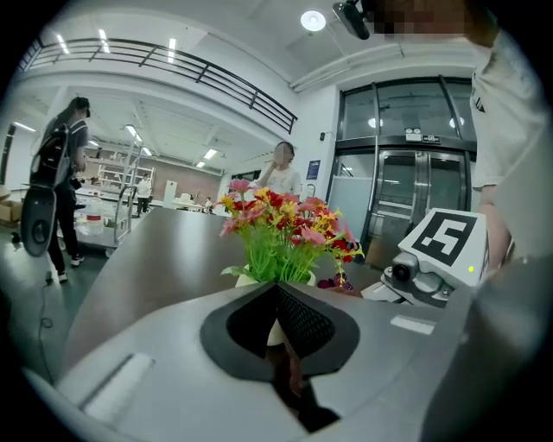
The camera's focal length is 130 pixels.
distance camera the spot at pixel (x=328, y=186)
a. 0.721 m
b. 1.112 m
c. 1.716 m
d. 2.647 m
d
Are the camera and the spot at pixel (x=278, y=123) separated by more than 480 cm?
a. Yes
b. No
b
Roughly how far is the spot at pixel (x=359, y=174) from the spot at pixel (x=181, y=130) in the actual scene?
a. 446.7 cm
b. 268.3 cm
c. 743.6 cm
a
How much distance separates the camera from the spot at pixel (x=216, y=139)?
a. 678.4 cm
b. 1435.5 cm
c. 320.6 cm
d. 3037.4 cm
c
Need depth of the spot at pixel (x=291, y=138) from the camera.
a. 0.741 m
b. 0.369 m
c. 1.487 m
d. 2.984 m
d
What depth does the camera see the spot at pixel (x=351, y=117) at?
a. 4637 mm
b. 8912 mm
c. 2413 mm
c
